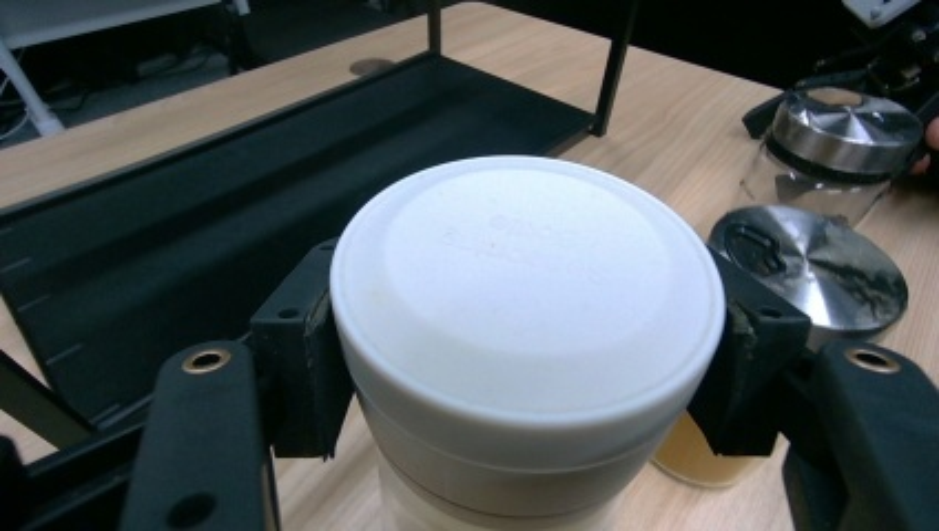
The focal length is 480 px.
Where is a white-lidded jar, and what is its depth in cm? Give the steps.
Location: (528, 321)
Edge pixels: (342, 342), (718, 342)
Size in the image = 718 - 342 = 376 px
True size ≈ 5.6 cm
Distance = focal length × true size / size in the image = 480 × 5.6 / 376 = 7.1 cm
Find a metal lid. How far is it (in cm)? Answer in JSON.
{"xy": [847, 133], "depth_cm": 26.2}
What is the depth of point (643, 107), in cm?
48.9
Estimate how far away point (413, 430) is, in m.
0.069
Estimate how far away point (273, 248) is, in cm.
31.7
